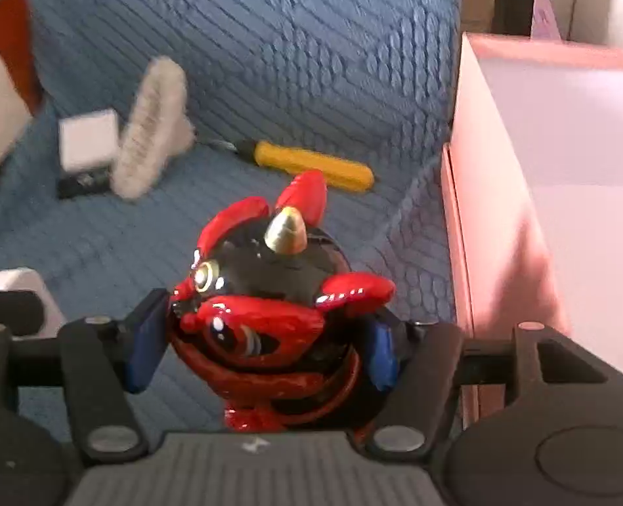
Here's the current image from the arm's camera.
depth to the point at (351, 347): 125 mm
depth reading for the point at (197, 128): 360 mm
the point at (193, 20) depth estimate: 306 mm
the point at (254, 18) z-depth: 299 mm
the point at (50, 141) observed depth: 348 mm
